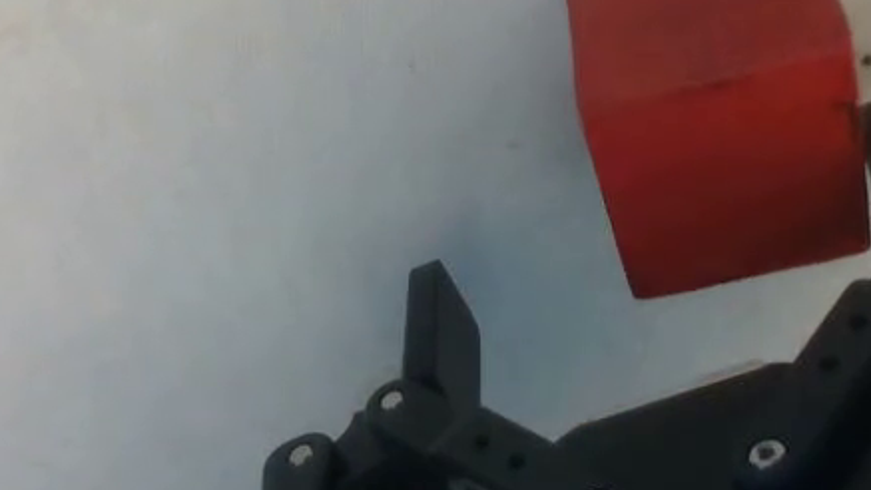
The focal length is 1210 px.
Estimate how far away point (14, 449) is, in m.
0.35
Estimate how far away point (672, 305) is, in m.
0.31
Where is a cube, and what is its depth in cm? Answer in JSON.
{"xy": [718, 94], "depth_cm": 19.9}
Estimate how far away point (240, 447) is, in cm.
35.0
